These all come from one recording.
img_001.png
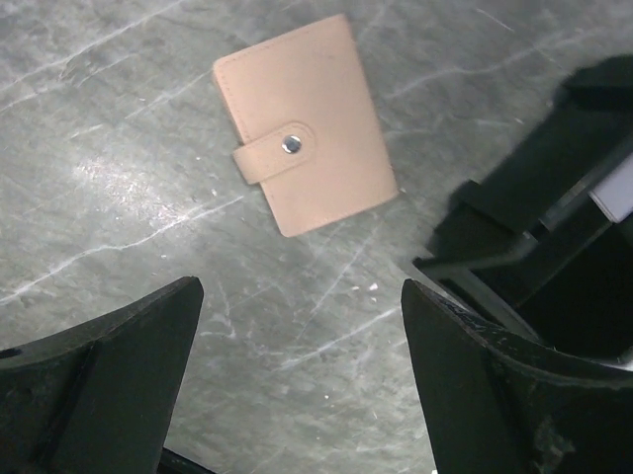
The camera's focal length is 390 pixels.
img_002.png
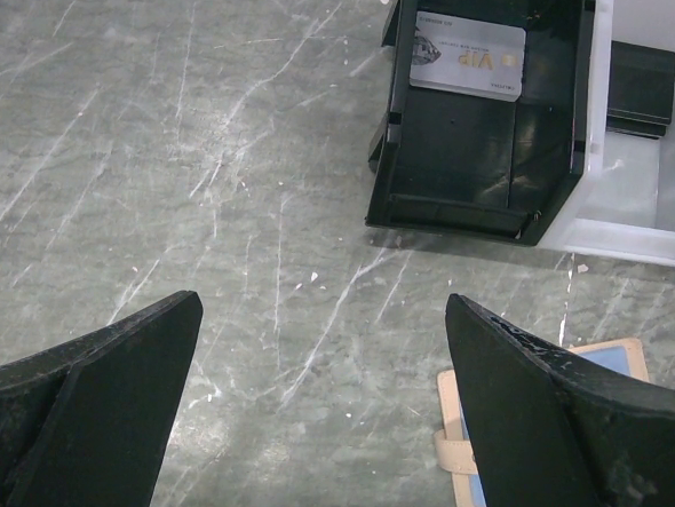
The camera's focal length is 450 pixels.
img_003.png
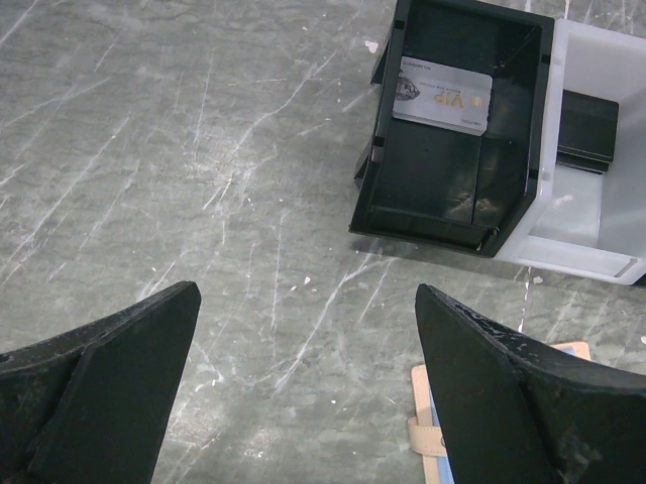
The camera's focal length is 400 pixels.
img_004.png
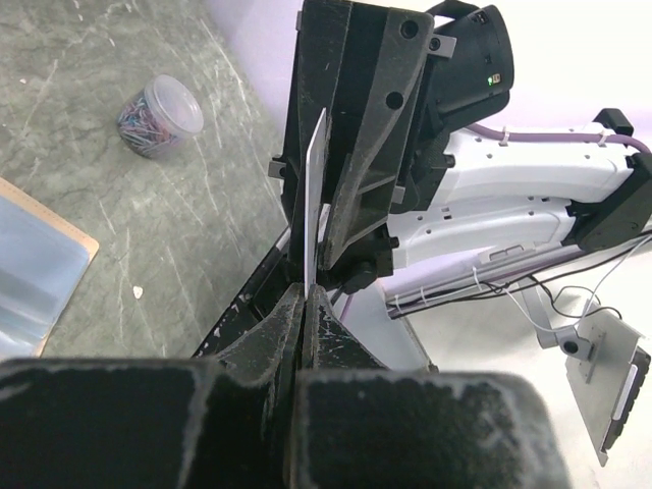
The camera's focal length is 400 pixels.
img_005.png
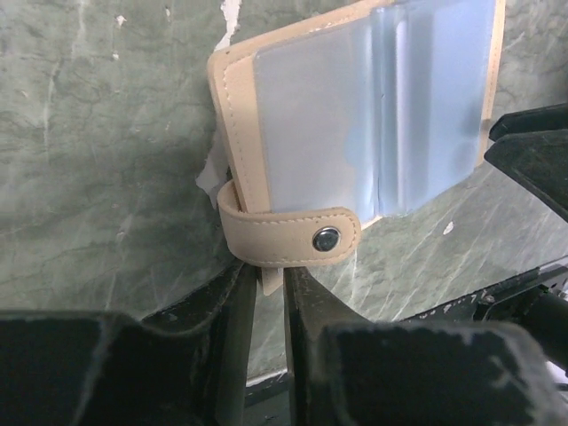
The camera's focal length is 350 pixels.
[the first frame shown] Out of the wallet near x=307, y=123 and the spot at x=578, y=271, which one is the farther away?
spot at x=578, y=271

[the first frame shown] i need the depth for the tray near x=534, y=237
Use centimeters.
18.2

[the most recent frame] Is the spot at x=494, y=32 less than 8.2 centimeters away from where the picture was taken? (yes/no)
No

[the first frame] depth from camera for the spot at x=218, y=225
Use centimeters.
24.6

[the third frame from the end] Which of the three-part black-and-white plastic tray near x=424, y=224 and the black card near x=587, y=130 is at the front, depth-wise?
three-part black-and-white plastic tray

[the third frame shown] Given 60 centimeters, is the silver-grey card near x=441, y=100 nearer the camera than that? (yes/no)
Yes

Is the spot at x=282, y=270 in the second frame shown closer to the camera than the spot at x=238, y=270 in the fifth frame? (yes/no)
No

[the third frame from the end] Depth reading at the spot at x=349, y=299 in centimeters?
33.5

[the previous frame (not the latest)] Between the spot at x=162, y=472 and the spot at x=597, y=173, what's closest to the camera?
spot at x=162, y=472

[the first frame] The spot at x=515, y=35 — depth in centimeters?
22.4

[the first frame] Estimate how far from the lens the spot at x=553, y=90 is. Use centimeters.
23.8

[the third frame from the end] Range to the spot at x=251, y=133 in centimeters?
34.4

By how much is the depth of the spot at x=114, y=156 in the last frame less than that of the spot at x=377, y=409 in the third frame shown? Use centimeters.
21.9

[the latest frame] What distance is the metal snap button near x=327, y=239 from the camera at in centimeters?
11.7

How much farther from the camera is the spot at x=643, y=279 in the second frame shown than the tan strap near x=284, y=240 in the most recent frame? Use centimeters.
22.6

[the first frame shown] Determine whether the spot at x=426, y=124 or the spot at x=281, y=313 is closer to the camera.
spot at x=426, y=124

